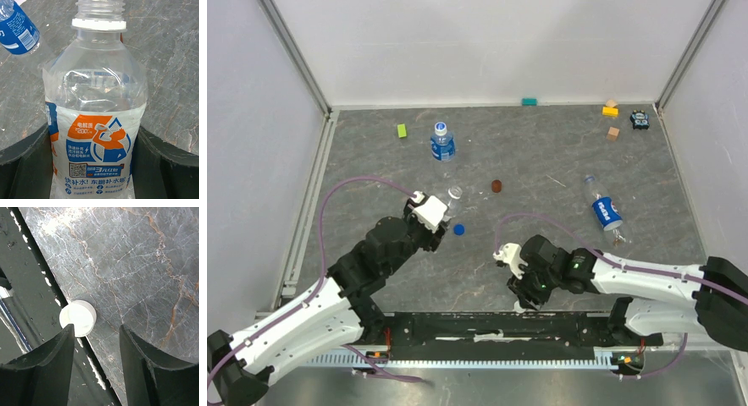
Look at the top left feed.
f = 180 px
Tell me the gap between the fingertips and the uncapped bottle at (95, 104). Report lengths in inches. Roughly 2.3 inches
